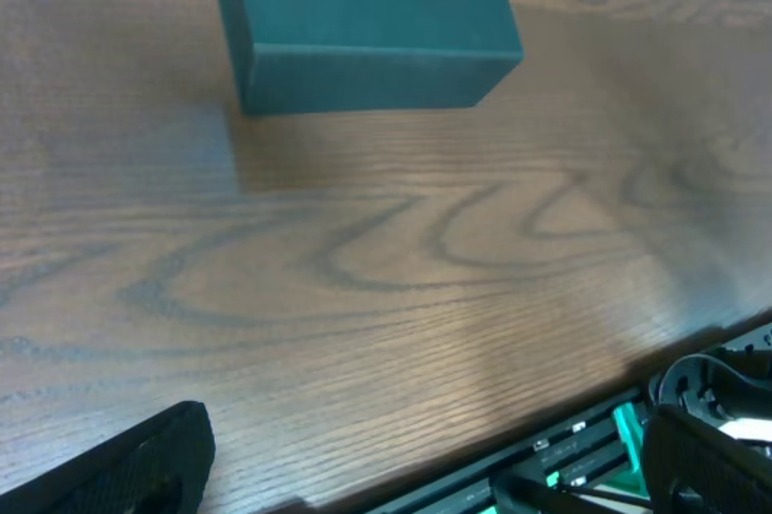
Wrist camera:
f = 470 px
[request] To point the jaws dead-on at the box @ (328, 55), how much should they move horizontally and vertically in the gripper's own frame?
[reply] left: 5.9 centimeters, up: 5.9 centimeters
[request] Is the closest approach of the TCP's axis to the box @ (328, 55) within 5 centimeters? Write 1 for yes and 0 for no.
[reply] 0
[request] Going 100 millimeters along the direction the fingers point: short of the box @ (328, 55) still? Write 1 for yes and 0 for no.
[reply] 1
